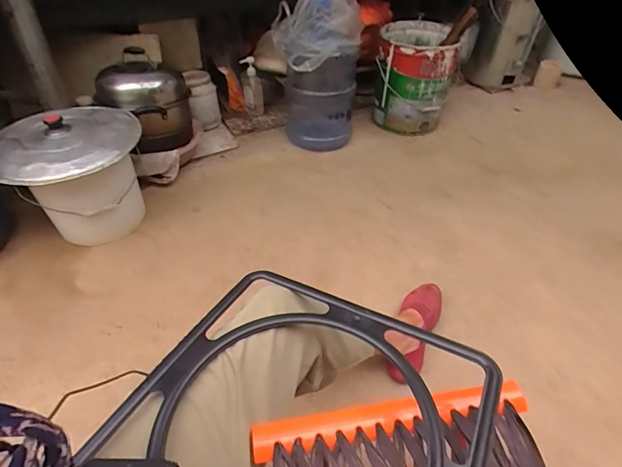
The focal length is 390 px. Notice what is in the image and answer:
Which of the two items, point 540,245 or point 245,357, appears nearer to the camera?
point 245,357

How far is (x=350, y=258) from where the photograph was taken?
1043 millimetres

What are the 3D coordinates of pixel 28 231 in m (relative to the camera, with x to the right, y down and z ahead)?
(-0.808, -0.004, 1.102)

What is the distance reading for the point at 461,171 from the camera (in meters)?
1.317

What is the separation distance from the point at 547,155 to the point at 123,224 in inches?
55.58

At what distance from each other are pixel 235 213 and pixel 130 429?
75.0 centimetres

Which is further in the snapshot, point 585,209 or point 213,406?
point 585,209

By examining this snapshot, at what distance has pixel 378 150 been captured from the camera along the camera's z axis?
1.397 m

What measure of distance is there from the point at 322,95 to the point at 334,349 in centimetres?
96.6

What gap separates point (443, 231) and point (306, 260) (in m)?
0.423

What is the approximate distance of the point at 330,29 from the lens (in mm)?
1119

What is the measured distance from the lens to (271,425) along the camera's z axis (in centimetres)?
41.9

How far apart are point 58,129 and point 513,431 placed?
3.652 ft

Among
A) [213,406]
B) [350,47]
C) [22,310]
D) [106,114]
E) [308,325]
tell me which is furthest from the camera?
[350,47]

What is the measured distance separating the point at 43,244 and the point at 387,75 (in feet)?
3.977

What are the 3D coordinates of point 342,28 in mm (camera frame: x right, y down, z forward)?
(91, -600, 1128)

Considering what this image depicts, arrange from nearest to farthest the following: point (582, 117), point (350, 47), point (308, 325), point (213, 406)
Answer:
point (213, 406) → point (308, 325) → point (350, 47) → point (582, 117)

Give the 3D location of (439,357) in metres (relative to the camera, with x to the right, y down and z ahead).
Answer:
(0.262, 0.252, 0.786)

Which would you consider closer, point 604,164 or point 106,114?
point 106,114

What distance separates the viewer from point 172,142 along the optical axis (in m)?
1.280

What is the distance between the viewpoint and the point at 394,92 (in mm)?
1403

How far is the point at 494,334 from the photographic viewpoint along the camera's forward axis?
89.1cm

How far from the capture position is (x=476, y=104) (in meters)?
1.600
